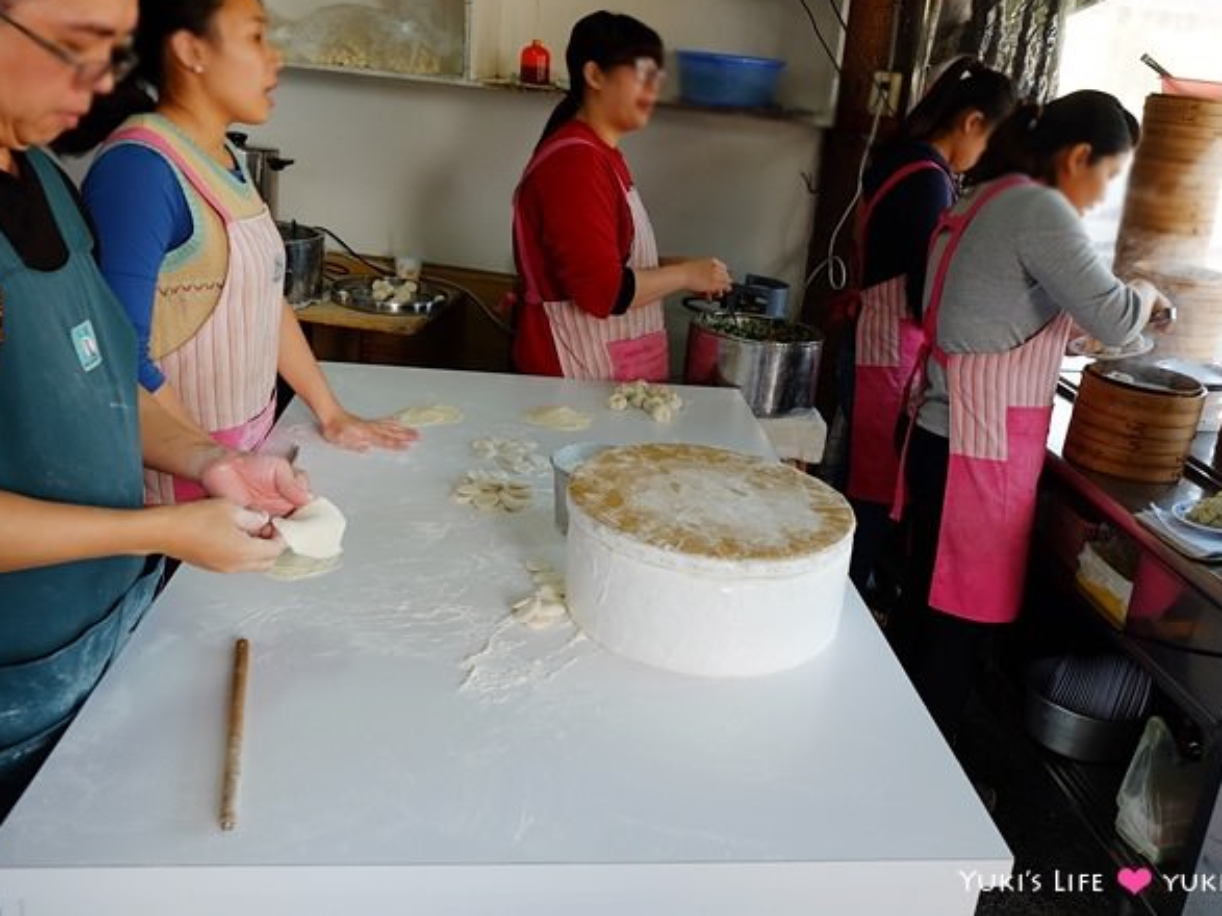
- Determine the length of the stainless steel pot at (x=756, y=359).
- 0.31 metres
- Find which of the stainless steel pot at (x=756, y=359) and the round metal pan at (x=367, y=302) lies farther from the camera.
- The round metal pan
- how long is the round metal pan at (x=367, y=302)
- 0.33 metres
